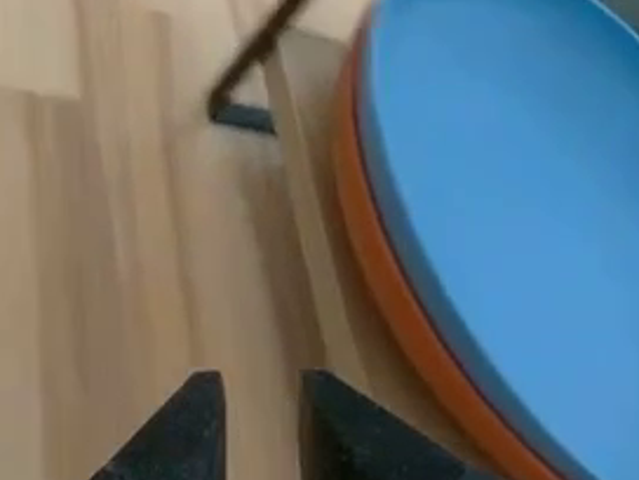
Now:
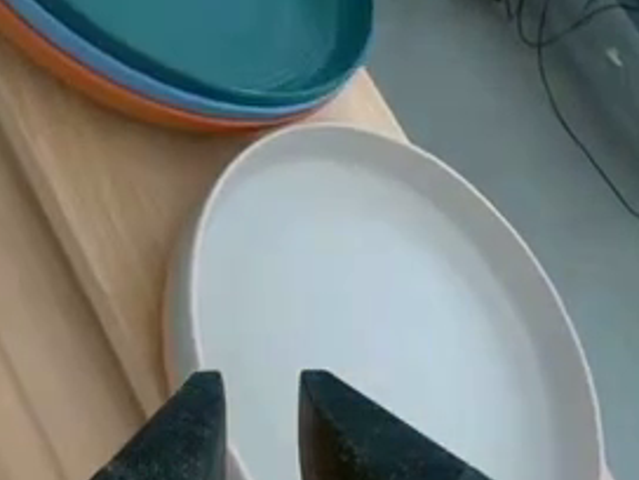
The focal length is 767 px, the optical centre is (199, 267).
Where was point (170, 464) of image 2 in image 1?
on the gripper
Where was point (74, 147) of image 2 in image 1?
out of view
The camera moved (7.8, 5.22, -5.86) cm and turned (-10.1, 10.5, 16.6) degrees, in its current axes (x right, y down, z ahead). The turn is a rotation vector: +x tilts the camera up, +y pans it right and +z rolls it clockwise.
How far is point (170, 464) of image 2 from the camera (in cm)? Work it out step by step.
In image 1: it moves with the camera, so can't triangulate
Depth by eye ≈ 7.6 cm
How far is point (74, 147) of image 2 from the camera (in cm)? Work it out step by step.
In image 1: out of view, so can't triangulate
Depth by eye ≈ 27.2 cm
